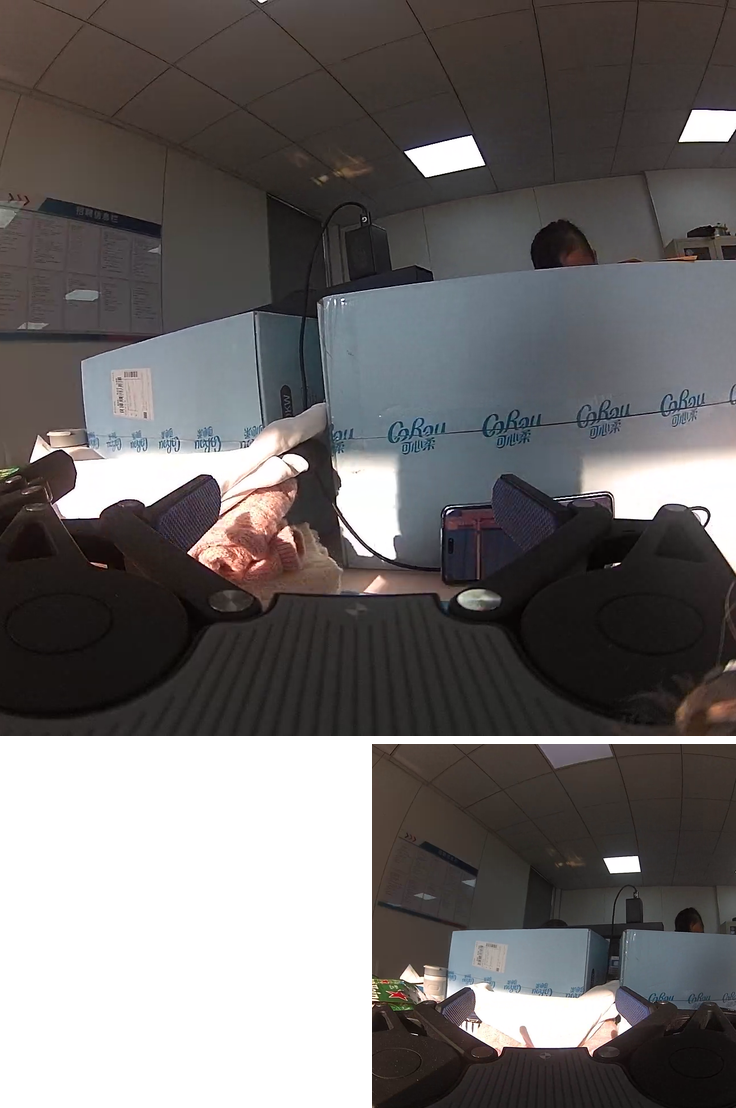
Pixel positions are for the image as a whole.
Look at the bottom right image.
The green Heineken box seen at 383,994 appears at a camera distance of 0.39 m.
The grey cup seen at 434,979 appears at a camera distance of 0.60 m.
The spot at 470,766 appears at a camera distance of 1.63 m.
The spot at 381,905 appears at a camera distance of 1.63 m.
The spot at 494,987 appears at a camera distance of 0.55 m.
